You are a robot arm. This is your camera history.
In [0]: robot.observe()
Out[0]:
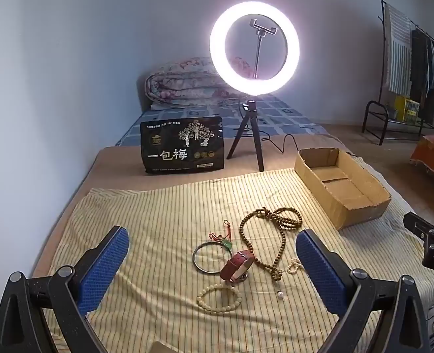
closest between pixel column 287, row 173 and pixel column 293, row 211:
pixel column 293, row 211
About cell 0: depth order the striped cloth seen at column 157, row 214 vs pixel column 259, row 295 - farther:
striped cloth seen at column 157, row 214
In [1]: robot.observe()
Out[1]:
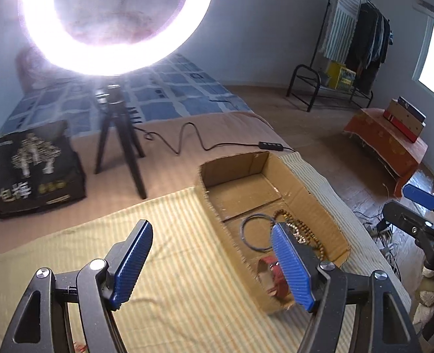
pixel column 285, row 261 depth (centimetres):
9.3
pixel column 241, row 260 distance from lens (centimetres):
24.2
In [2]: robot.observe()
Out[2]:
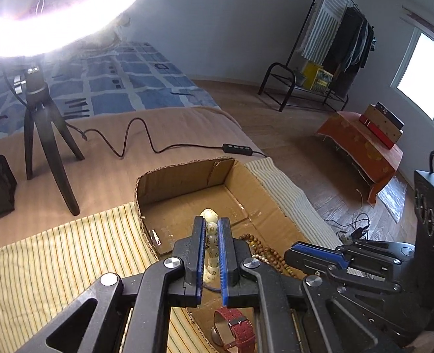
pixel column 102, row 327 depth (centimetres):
3.8
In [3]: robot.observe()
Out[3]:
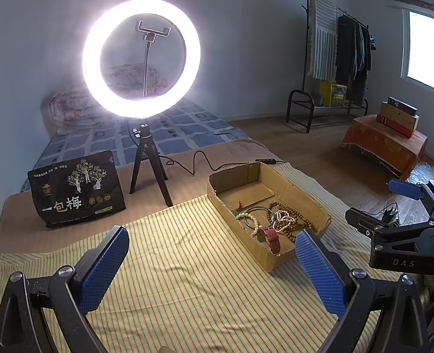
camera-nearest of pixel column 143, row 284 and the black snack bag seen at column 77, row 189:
pixel column 143, row 284
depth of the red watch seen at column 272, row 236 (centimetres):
33.4
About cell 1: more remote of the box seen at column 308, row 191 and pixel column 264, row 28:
pixel column 264, row 28
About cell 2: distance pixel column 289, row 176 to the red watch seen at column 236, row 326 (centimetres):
98.1
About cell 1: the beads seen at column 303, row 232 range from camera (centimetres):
34.5
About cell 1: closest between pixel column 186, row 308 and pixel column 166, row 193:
pixel column 186, row 308
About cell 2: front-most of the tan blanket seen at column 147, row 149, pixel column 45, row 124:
pixel column 45, row 124
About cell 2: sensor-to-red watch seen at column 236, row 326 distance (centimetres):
15.0
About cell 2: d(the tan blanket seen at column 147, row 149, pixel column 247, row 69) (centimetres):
186.9
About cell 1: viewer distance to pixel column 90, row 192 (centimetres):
34.0
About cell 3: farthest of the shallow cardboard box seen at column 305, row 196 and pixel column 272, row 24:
pixel column 272, row 24
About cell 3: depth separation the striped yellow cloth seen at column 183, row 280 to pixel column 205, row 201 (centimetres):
18.2
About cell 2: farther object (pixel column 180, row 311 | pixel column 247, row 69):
pixel column 247, row 69
